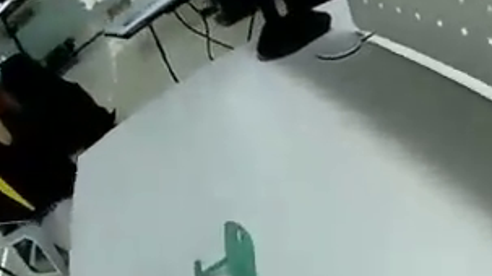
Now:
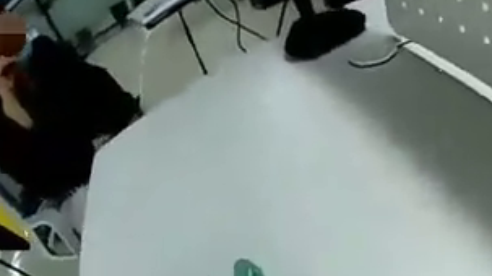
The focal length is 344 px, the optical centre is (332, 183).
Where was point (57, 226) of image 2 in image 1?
[39, 240]
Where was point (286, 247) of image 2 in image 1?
[271, 214]
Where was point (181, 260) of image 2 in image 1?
[171, 238]
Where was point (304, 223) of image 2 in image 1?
[286, 192]
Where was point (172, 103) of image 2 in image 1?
[154, 104]
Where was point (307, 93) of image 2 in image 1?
[282, 86]
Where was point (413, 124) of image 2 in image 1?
[380, 103]
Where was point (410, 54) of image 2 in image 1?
[374, 46]
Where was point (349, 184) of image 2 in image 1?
[326, 156]
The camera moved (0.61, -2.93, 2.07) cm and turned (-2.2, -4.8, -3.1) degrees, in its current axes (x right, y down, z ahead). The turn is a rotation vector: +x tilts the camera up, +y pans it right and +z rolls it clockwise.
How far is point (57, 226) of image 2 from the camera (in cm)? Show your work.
Same point in image 1: (39, 240)
Lens distortion: too large to triangulate
Depth ≈ 71.8 cm
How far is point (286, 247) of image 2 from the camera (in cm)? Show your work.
Same point in image 1: (271, 214)
Lens distortion: small
Corrected for the turn = (271, 214) rotated by (2.2, 4.8, 3.1) degrees = (299, 198)
Shift in y = 198 − 247 = -49 px
Pixels from centre = 198 − 183 = 15 px
Depth = (focal length × move down − pixels from centre × move ahead) ÷ shift = (344 × (-2.93) − 15 × 2.07) ÷ (-49) = (-1007.92 − 31.05) ÷ (-49) = -1038.97 ÷ (-49) = 21.2 cm
